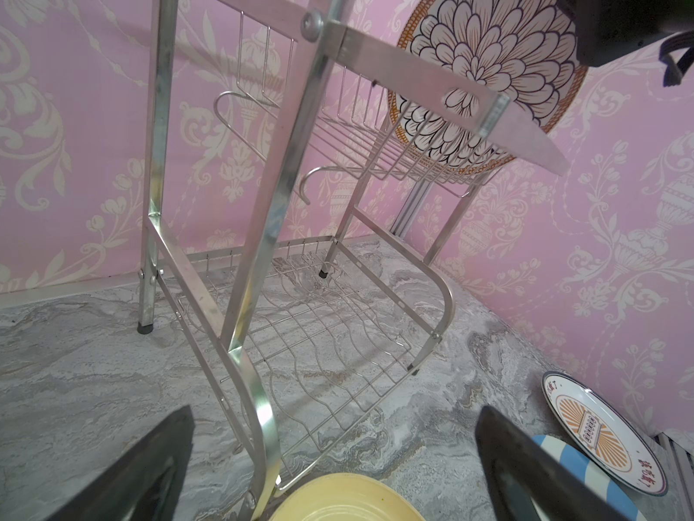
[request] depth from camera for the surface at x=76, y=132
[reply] 28.3 cm
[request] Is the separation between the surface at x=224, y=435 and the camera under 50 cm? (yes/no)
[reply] yes
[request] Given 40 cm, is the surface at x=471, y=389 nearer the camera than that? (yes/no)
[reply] no
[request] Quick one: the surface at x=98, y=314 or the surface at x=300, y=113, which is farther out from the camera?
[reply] the surface at x=98, y=314
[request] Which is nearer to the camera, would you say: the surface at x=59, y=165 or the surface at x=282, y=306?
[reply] the surface at x=59, y=165
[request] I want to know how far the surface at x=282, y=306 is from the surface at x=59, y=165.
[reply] 30.9 cm
